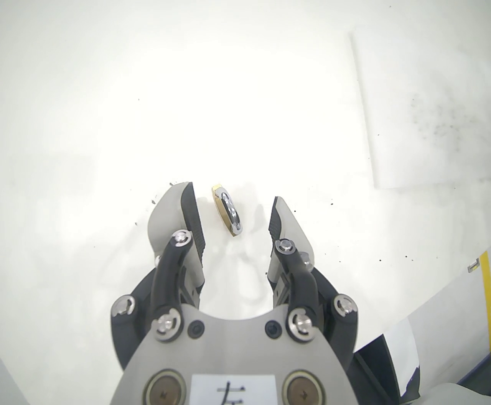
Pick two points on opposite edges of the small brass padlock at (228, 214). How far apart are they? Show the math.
Physical size ≈ 4.8 cm
Endpoints: (216, 185), (237, 234)
Apparent size = √((237 − 216)² + (234 − 185)²) = 53 px
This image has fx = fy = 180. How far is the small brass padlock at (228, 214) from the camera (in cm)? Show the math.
Distance from the camera = focal length × physical size / apparent size = 180 × 4.8 / 53 = 16.3 cm
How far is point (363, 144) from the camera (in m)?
0.208
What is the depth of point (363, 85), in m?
0.208
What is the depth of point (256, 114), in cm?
19.0
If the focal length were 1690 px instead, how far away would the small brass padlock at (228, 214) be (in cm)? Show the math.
Distance from the camera = focal length × physical size / apparent size = 1690 × 4.8 / 53 = 153.1 cm
